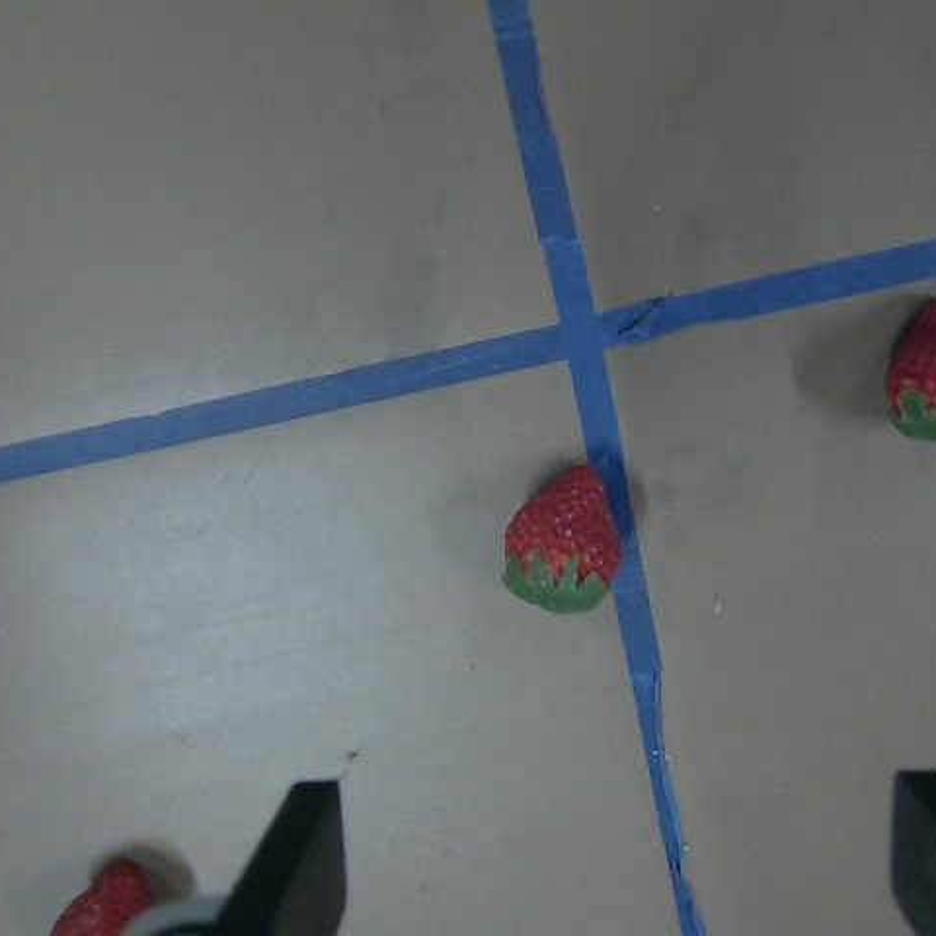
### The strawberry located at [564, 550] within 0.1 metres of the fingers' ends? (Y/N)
Y.

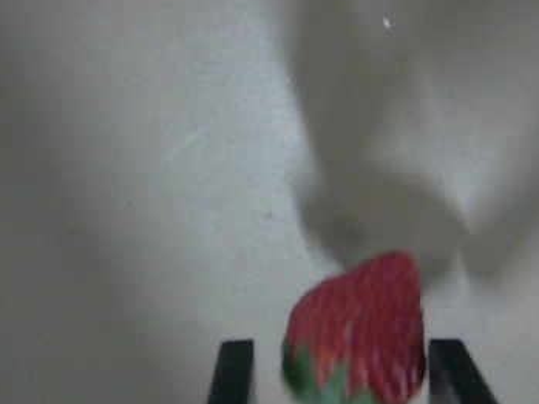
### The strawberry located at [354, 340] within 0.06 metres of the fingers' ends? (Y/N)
Y.

